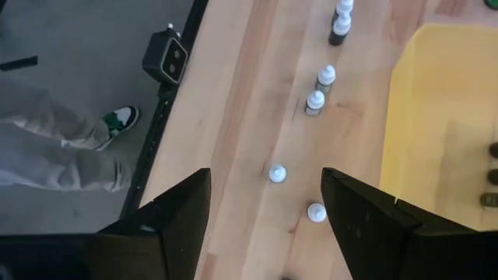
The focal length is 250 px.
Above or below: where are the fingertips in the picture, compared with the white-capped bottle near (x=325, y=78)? The fingertips appear below the white-capped bottle near (x=325, y=78) in the picture.
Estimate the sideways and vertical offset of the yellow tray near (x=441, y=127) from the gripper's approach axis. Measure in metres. The alignment correction needed for the yellow tray near (x=441, y=127) in the gripper frame is 0.207 metres to the right and 0.030 metres down.
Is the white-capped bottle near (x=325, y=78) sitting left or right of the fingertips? right
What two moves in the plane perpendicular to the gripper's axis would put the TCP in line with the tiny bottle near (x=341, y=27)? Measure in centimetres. The in-plane displacement from the gripper axis to the tiny bottle near (x=341, y=27) amounts to 9.5 centimetres to the right and 7.3 centimetres up.
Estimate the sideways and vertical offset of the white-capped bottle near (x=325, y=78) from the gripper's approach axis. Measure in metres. It's 0.073 metres to the right and 0.021 metres up.
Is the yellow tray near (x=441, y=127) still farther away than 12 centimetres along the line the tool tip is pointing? Yes
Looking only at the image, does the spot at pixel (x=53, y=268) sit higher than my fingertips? No.
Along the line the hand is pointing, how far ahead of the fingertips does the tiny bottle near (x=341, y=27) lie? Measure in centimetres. 21.1 centimetres forward.
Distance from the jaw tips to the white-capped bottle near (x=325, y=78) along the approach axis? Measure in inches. Something like 7.1 inches.
